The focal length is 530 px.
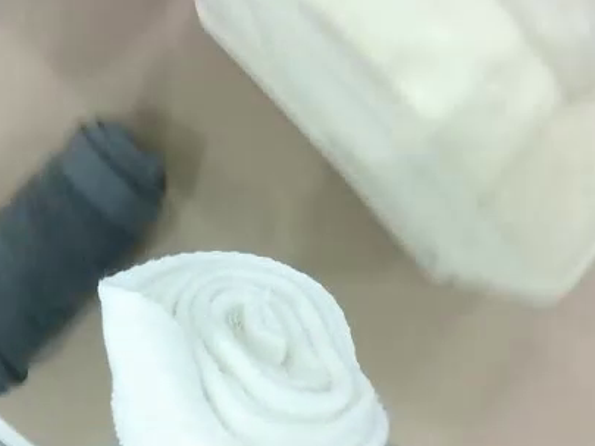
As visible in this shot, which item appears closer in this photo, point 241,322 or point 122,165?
point 241,322

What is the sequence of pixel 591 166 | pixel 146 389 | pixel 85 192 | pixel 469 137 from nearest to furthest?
pixel 146 389 < pixel 85 192 < pixel 591 166 < pixel 469 137

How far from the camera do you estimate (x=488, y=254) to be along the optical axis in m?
0.300

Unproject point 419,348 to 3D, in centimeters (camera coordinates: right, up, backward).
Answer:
(9.8, -9.8, -40.8)

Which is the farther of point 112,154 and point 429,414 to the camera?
point 429,414

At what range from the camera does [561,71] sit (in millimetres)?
401

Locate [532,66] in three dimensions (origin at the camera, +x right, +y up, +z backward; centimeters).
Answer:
(19.6, 13.3, -40.2)

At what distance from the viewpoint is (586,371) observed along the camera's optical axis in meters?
0.452

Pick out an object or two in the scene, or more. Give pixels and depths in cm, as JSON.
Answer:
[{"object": "rolled white towel", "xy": [243, 392], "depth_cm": 9.3}, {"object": "pale yellow towel", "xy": [426, 35], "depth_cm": 38.1}]

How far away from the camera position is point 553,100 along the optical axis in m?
0.408

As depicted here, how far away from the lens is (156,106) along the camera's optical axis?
13.85 inches

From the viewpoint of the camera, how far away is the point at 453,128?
392 millimetres

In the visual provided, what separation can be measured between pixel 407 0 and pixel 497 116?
0.113 meters

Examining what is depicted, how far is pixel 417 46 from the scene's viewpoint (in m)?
0.381

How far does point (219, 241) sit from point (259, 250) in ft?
0.095

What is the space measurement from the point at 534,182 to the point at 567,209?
0.201 feet

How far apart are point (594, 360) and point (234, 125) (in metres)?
0.397

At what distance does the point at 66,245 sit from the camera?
0.275m
